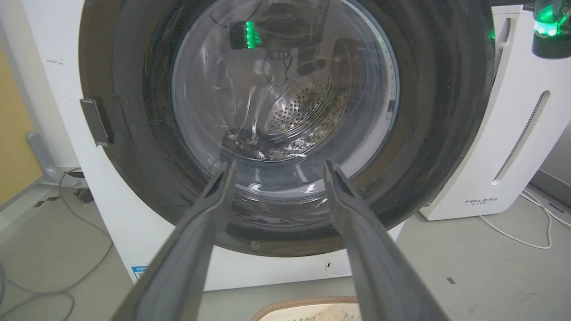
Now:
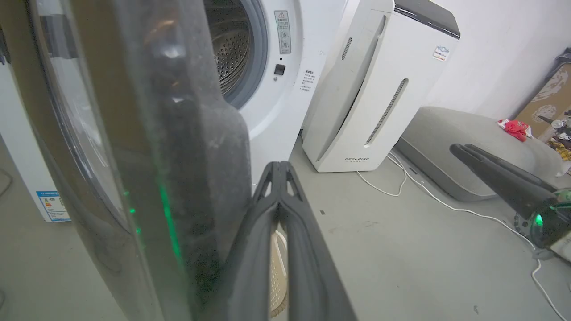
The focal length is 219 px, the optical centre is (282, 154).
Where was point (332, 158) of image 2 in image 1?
[448, 201]
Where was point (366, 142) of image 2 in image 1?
[495, 178]
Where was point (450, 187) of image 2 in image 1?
out of view
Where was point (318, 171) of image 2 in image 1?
[428, 219]
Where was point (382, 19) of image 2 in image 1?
[506, 22]
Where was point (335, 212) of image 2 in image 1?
[469, 280]
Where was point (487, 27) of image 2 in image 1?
out of view
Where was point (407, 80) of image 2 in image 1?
[547, 93]
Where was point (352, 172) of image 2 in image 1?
[474, 218]
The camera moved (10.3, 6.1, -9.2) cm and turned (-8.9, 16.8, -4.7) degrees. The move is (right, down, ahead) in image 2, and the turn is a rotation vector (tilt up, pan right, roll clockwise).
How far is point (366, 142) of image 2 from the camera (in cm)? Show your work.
Same point in image 1: (495, 178)
Lens distortion: too large to triangulate
Depth: about 100.0 cm
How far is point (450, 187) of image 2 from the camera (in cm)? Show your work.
Same point in image 1: out of view, so can't triangulate
Depth: about 107.9 cm
